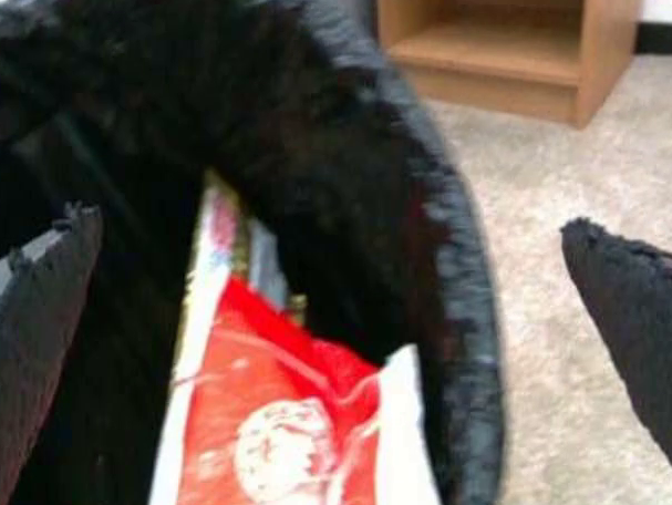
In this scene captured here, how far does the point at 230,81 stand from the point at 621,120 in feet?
2.867

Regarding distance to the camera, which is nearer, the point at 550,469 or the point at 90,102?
the point at 90,102

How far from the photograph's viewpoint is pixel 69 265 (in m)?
0.102

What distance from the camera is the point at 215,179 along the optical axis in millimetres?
295

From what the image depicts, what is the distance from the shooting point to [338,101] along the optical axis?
23.3 cm

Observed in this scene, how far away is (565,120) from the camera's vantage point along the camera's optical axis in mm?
958

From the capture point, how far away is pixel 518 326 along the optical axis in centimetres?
62.8

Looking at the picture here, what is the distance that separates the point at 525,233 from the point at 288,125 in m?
0.565

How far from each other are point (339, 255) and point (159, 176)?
0.354 feet

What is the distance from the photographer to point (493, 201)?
81.9 centimetres

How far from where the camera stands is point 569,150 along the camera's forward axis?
0.897 meters

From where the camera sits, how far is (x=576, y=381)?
565 mm

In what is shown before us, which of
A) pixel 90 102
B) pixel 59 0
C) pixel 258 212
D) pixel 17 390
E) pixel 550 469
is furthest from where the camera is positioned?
pixel 550 469

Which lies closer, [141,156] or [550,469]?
[141,156]

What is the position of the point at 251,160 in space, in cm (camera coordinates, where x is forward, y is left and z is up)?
(28.3, 4.5, 3.7)

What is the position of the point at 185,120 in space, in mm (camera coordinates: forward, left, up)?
(279, 80, 53)

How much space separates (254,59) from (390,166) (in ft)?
0.251

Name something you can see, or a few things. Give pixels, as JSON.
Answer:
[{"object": "red-and-white snack packet", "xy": [285, 459]}]
